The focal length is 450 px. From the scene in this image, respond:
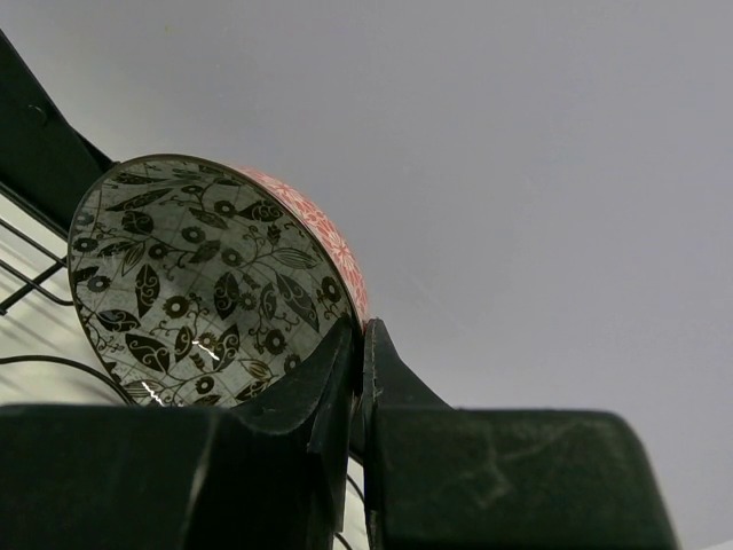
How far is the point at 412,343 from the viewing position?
32.4 cm

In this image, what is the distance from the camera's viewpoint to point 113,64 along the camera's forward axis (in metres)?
0.235

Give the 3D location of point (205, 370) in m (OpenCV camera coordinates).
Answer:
(-0.067, 0.038, 0.176)

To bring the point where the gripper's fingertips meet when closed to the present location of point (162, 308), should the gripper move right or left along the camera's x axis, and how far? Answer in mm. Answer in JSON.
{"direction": "left", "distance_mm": 78}

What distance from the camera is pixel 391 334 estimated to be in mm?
321

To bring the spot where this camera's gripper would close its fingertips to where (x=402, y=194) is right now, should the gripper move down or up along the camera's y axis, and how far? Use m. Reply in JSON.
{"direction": "up", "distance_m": 0.065}

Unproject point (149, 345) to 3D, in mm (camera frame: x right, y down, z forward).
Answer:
(-87, 28, 172)

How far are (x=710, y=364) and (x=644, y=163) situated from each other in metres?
0.173

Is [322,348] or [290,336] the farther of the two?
[290,336]

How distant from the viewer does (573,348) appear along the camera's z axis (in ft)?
1.051

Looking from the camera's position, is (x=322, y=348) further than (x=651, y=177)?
No

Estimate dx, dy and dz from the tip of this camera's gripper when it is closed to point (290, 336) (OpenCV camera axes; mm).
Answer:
(-28, 7, 29)

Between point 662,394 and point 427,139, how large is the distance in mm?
268

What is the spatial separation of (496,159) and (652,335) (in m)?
0.174

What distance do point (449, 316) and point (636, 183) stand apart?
0.139 m

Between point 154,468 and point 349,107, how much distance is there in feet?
0.767

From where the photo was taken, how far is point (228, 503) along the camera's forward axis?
3.6 cm

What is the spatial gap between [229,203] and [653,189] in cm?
23.4

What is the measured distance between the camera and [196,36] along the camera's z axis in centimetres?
22.6

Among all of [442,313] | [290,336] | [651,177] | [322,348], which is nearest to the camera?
[322,348]

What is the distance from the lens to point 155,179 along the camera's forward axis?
14.8 cm

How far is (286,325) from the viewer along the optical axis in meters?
0.179

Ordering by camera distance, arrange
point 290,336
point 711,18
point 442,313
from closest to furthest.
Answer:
point 290,336, point 711,18, point 442,313

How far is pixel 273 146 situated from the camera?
0.254 m

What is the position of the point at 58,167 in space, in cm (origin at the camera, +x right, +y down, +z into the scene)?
(-13.0, -4.3, 18.3)

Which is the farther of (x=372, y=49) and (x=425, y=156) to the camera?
(x=425, y=156)

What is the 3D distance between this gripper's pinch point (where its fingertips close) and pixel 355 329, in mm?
18
